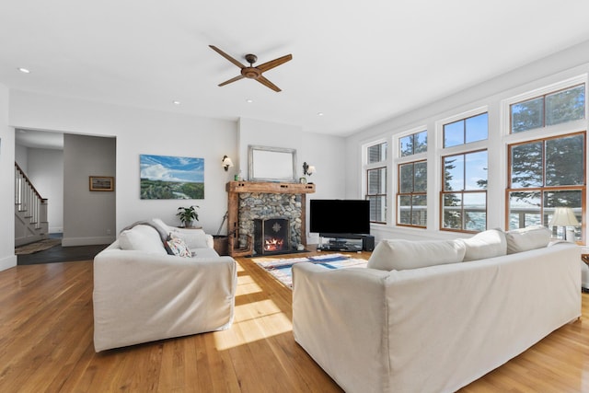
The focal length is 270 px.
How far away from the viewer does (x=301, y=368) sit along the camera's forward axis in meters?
1.73

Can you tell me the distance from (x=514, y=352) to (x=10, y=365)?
334cm

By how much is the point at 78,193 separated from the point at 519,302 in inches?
323

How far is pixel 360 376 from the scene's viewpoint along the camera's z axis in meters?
1.34

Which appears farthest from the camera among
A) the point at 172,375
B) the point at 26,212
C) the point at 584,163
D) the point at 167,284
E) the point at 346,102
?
the point at 26,212

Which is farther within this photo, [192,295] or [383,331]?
[192,295]

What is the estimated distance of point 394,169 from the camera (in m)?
5.84

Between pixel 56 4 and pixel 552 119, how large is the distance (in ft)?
18.7

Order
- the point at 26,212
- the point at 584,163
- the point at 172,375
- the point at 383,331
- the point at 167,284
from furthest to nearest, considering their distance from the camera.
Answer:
the point at 26,212, the point at 584,163, the point at 167,284, the point at 172,375, the point at 383,331

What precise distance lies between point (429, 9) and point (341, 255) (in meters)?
4.12

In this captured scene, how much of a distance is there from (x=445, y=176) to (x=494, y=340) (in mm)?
3766

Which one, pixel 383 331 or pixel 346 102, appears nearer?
pixel 383 331

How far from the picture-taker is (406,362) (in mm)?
1253

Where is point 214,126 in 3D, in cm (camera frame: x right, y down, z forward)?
(-172, -151, 575)

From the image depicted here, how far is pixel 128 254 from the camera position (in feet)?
6.30

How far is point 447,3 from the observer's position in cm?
241

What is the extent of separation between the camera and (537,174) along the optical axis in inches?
141

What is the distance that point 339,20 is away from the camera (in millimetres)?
2645

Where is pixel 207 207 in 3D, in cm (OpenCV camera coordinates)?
(-185, 23, 565)

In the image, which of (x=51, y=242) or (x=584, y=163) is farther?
(x=51, y=242)

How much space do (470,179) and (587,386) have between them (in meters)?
3.41

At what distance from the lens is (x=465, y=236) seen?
4.34 metres

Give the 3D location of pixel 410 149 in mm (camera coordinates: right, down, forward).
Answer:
(2437, -983, 5566)
